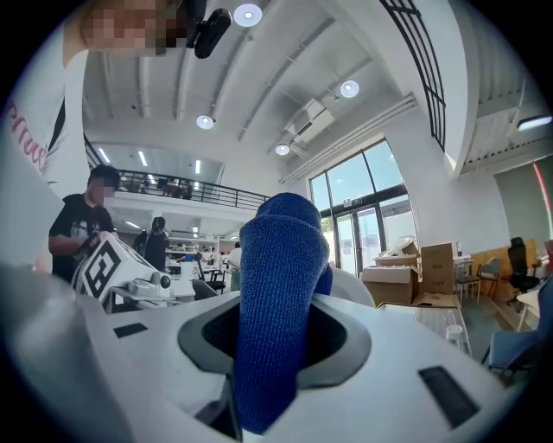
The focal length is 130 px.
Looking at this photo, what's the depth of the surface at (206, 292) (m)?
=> It's 1.261 metres away.
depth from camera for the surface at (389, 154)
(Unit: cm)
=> 309.8 centimetres.
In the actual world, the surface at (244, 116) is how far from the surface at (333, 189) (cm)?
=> The distance is about 474.9 centimetres.
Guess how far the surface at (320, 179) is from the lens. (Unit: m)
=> 5.530 metres or so.
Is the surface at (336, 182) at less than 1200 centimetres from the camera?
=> Yes
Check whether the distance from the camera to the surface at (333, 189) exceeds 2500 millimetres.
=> Yes
